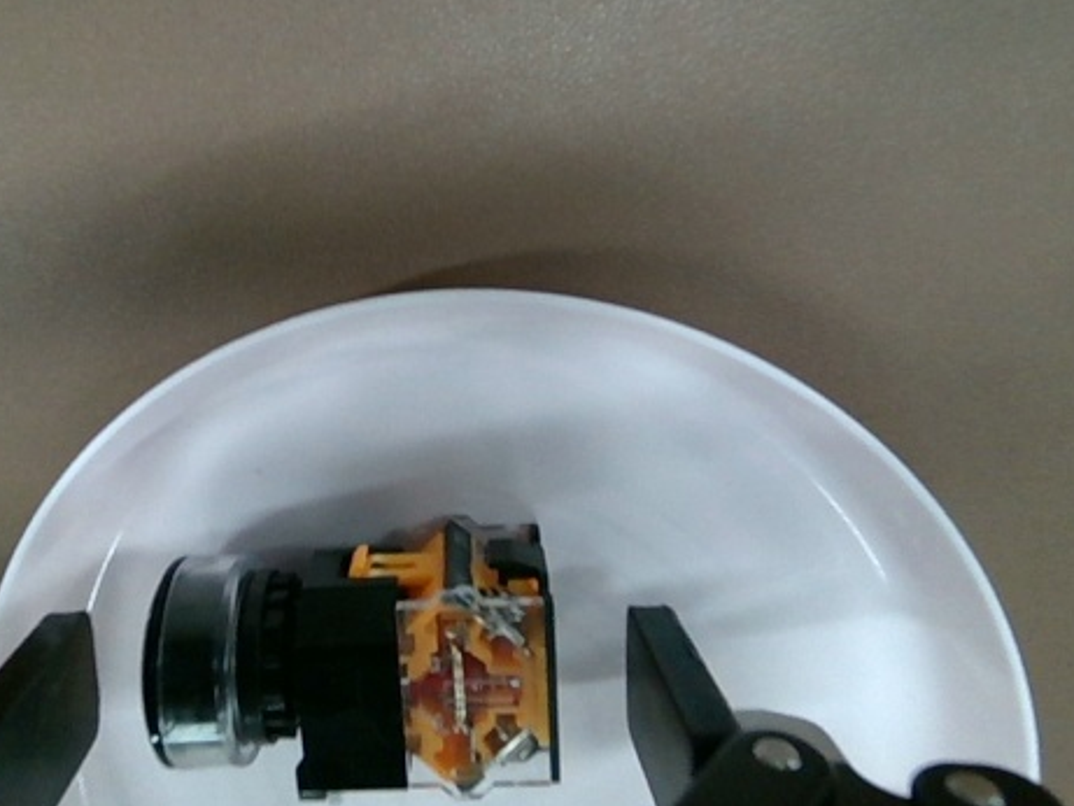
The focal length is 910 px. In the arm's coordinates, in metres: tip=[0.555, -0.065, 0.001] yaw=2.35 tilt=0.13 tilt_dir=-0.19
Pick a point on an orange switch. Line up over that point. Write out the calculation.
Orange switch: pixel (357, 667)
Where the gripper would land: (360, 625)
Gap right in the picture: about 0.003 m
Gap up in the picture: about 0.003 m
Picture right, in the arm's axes = (cos(yaw), sin(yaw)) = (cos(2.35), sin(2.35)) = (-0.703, 0.711)
Picture up, in the arm's axes = (-sin(yaw), cos(yaw)) = (-0.711, -0.703)
Move = gap right * picture right + gap up * picture up = 0.003 * (-0.703, 0.711) + 0.003 * (-0.711, -0.703) = (-0.004, 0.000) m
Goal = tip + move = (0.555, -0.065) + (-0.004, 0.000) = (0.551, -0.065) m
Distance to move = sqrt((-0.004)^2 + 0.000^2) = 0.004 m
Lined up before moving (within 0.02 m)? 0.004 < 0.02, so yes
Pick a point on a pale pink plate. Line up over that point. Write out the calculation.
Pale pink plate: pixel (602, 413)
Where the gripper would land: (360, 625)
Gap right in the picture: about 0.044 m
Gap up in the picture: about 0.040 m
Picture right, in the arm's axes = (cos(yaw), sin(yaw)) = (cos(2.35), sin(2.35)) = (-0.703, 0.711)
Picture up, in the arm's axes = (-sin(yaw), cos(yaw)) = (-0.711, -0.703)
Move = gap right * picture right + gap up * picture up = 0.044 * (-0.703, 0.711) + 0.040 * (-0.711, -0.703) = (-0.059, 0.003) m
Goal = tip + move = (0.555, -0.065) + (-0.059, 0.003) = (0.496, -0.062) m
Distance to move = sqrt((-0.059)^2 + 0.003^2) = 0.059 m
Lined up before moving (within 0.02 m)? 0.059 >= 0.02, so no
